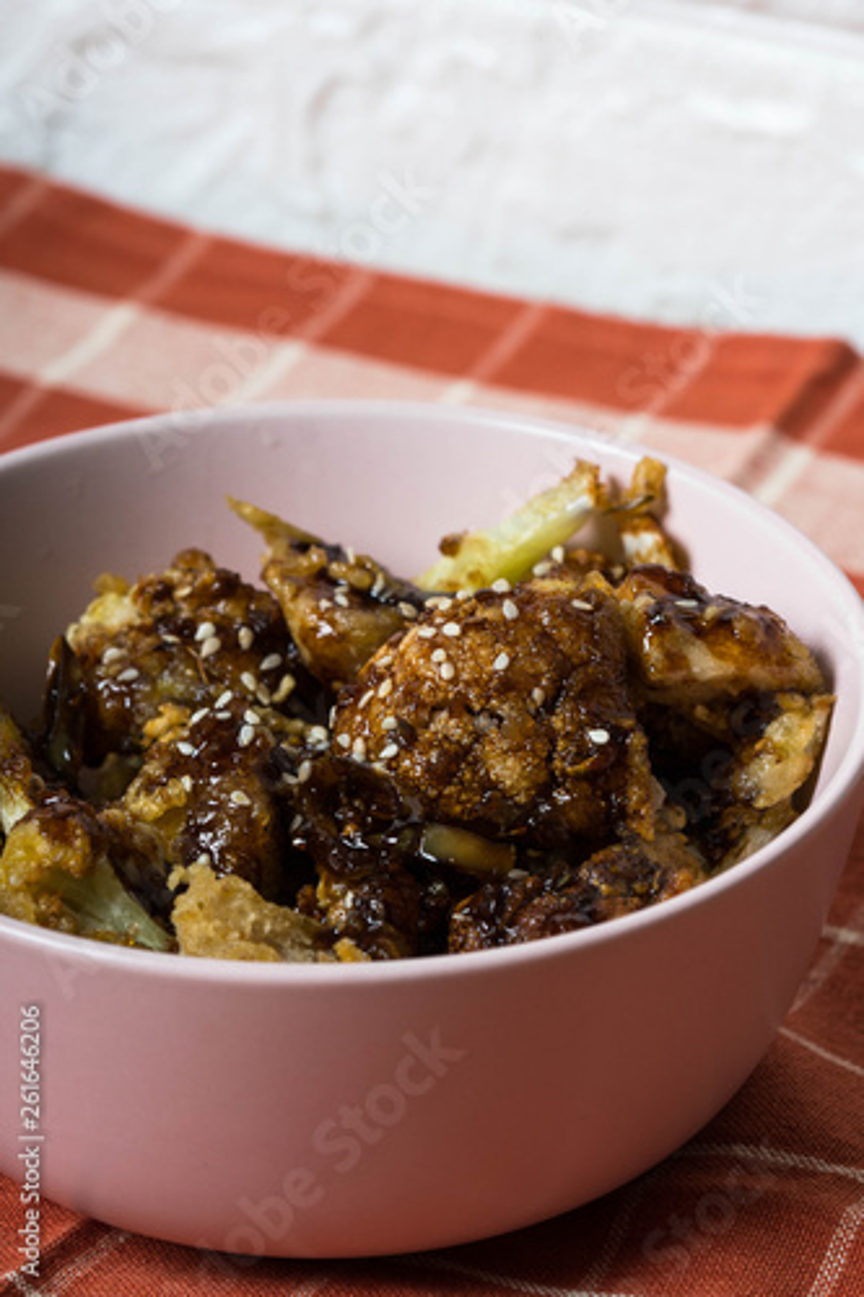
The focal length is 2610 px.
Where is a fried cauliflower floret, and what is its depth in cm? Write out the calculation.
Location: (509, 714)
Edge pixels: (359, 678), (644, 748)
Apparent size = √((644 - 359)² + (748 - 678)²) = 293 px
True size ≈ 5.0 cm
Distance from the camera = focal length × true size / apparent size = 2610 × 5.0 / 293 = 44.5 cm
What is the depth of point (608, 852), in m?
0.432
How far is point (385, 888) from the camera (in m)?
0.432
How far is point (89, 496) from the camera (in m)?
0.530
